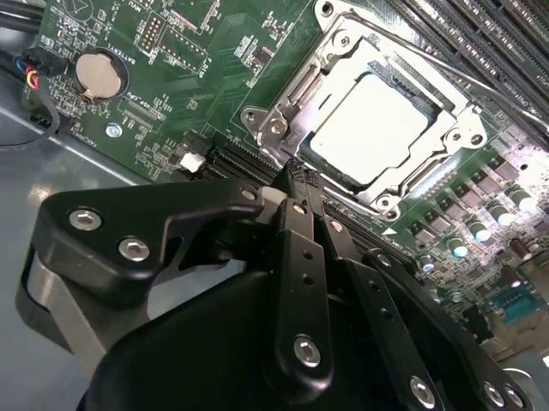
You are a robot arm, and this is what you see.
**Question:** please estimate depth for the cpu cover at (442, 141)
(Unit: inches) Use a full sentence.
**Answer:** Measured from the camera, the cpu cover at (442, 141) is 6.4 in away.

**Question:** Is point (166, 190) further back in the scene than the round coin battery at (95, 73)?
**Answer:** Nope.

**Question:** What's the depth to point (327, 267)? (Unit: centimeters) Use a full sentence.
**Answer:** The depth of point (327, 267) is 10.7 cm.

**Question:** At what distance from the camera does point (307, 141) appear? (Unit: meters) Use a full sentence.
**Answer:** The camera sees point (307, 141) at a depth of 0.163 m.

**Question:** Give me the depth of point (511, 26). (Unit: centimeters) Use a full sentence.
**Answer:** Point (511, 26) appears at a camera distance of 13.4 cm.

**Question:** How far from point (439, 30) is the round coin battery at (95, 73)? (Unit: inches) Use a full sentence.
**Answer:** The straight-line distance between the round coin battery at (95, 73) and point (439, 30) is 5.8 in.

